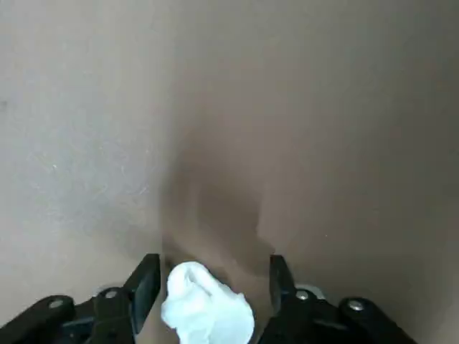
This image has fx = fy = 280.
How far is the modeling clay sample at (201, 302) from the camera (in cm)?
14.7
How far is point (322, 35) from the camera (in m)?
0.122
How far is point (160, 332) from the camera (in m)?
0.176
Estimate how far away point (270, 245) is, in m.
0.153
